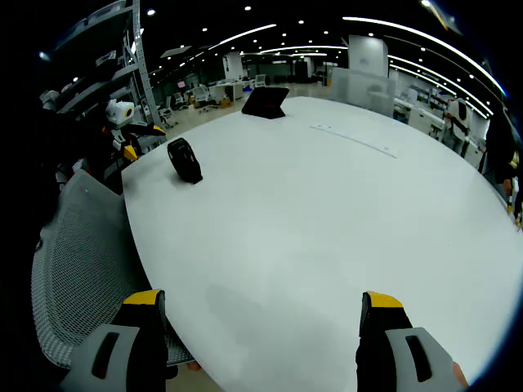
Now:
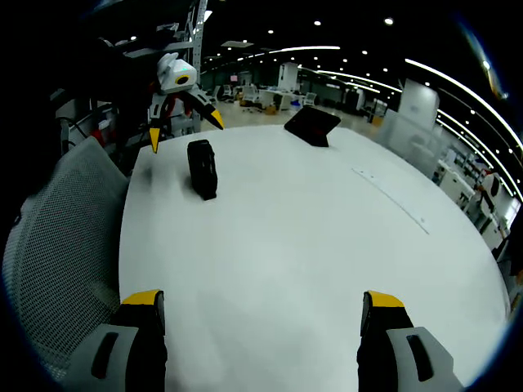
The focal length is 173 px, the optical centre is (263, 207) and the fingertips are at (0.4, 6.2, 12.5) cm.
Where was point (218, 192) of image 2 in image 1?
[203, 174]
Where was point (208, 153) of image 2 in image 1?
[187, 146]
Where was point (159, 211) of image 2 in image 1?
[157, 207]
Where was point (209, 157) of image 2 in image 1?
[188, 149]
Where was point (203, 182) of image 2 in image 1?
[188, 170]
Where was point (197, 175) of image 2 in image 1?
[181, 167]
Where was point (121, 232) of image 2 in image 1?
[133, 237]
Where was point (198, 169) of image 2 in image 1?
[182, 161]
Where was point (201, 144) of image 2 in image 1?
[178, 142]
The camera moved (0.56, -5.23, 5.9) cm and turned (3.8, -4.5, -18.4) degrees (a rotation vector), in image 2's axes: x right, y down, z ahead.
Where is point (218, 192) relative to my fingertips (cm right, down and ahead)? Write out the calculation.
Same point in image 1: (203, 174)
Lens distortion: too large to triangulate
Depth by eye: about 31.4 cm
Right of the camera = (x - centre x) * depth / focal length = (218 - 263) * 31.4 / 173 = -8.2 cm
Down from the camera = (y - centre y) * depth / focal length = (192 - 207) * 31.4 / 173 = -2.7 cm
Offset = (right, down, depth) - fingertips = (-8.2, -2.7, 31.4) - (0.4, 6.2, 12.5) = (-8.6, -8.9, 18.9) cm
Would the fingertips close on that exact spot? no
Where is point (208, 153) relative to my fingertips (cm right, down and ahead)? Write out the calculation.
Same point in image 1: (187, 146)
Lens distortion: too large to triangulate
Depth by eye: about 28.4 cm
Right of the camera: about -9.6 cm
Down from the camera: about -9.4 cm
Offset = (right, down, depth) - fingertips = (-9.6, -9.4, 28.4) - (0.4, 6.2, 12.5) = (-10.0, -15.6, 15.9) cm
Would the fingertips close on that exact spot? no
